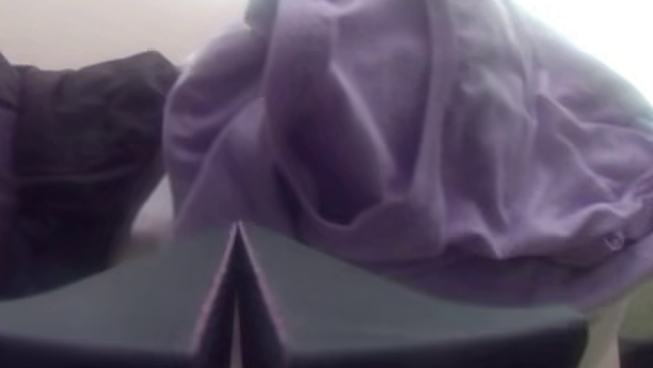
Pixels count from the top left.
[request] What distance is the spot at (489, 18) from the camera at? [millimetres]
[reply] The spot at (489, 18) sits about 218 mm away.
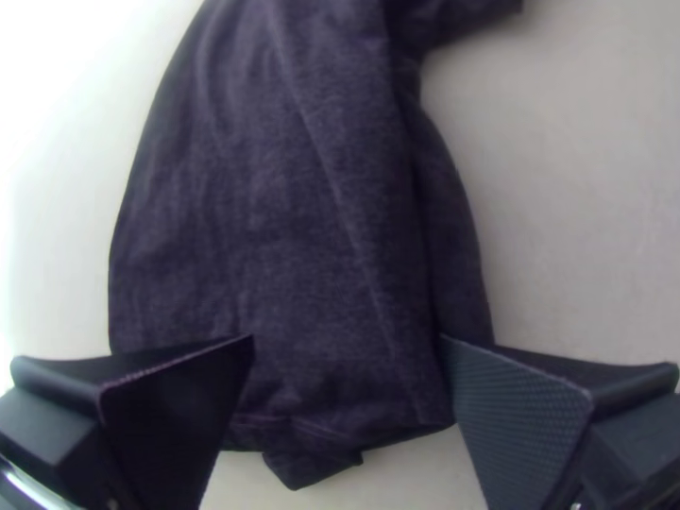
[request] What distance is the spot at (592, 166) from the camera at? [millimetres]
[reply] The spot at (592, 166) sits about 146 mm away.
